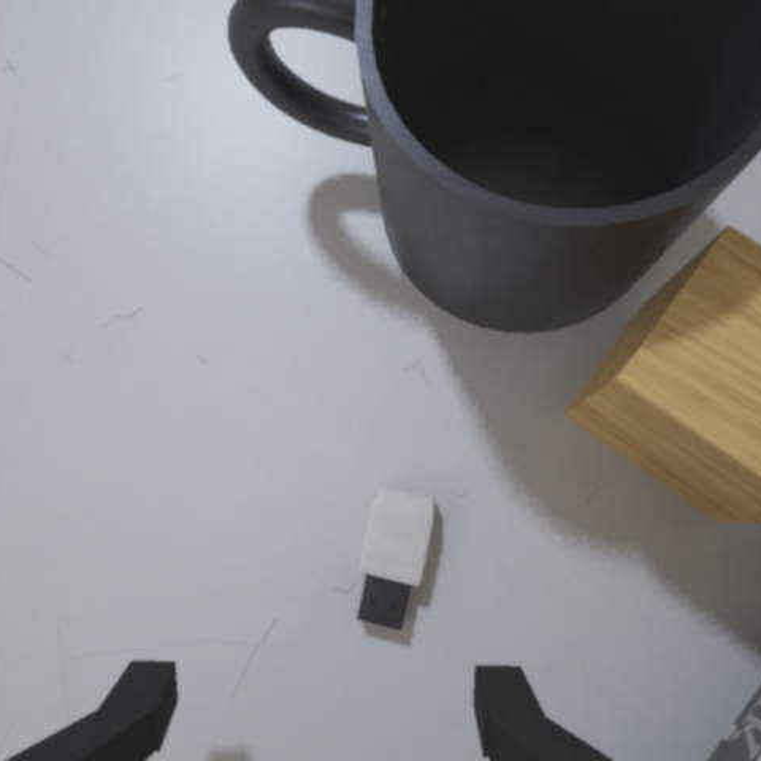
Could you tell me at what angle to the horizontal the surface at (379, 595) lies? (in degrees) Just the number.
0
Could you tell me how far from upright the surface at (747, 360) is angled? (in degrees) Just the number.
90
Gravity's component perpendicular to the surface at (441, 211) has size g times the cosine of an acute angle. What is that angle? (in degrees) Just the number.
90
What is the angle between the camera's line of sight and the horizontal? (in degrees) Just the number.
80
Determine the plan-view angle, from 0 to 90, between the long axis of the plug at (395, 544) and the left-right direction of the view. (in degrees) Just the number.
77
